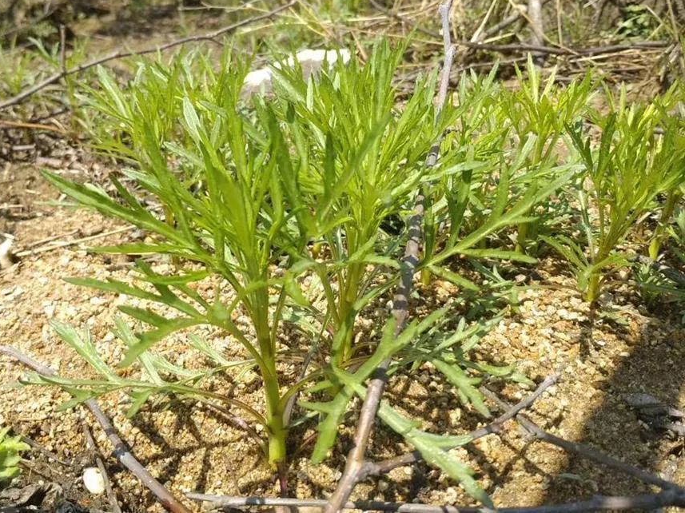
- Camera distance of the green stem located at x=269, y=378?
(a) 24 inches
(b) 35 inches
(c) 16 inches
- c
